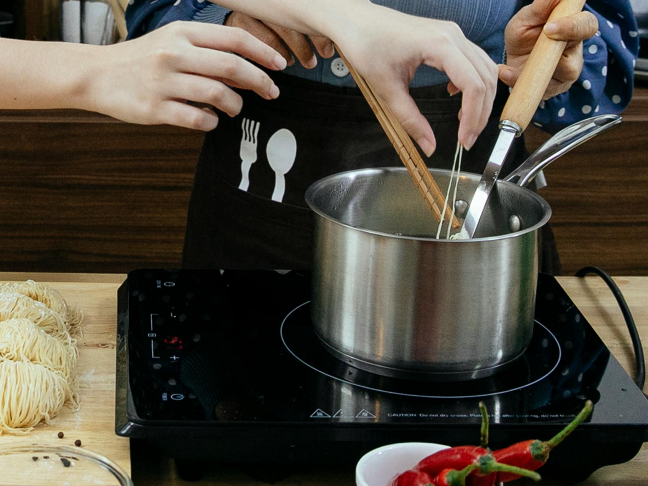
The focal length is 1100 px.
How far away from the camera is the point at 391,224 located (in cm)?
116

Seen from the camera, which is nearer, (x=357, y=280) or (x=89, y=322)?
(x=357, y=280)

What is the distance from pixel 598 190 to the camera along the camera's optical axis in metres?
2.41

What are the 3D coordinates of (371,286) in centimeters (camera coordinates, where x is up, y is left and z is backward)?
(-4, -4, -94)

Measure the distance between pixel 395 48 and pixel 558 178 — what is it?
1375mm

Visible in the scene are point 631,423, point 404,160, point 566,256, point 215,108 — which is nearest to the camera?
point 631,423

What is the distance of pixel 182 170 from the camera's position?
235 centimetres

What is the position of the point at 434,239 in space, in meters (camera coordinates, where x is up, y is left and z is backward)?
(0.00, -0.09, -0.91)

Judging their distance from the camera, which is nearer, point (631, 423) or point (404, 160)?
point (631, 423)

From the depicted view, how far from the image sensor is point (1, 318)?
41.8 inches

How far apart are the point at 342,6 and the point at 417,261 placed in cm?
35

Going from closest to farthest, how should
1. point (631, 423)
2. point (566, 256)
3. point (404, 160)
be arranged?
point (631, 423) → point (404, 160) → point (566, 256)

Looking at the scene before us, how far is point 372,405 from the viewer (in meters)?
0.93

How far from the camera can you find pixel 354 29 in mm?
1114

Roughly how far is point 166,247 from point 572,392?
5.09ft

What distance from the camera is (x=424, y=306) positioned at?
933mm

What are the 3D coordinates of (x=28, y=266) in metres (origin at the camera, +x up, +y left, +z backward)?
(-0.05, 0.65, -2.40)

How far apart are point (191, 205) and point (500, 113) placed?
0.47 metres

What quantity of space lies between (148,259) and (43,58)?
1387mm

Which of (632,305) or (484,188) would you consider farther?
(632,305)

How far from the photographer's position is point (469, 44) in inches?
43.2

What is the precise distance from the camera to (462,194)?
114 centimetres

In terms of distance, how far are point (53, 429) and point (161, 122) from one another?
0.29 m
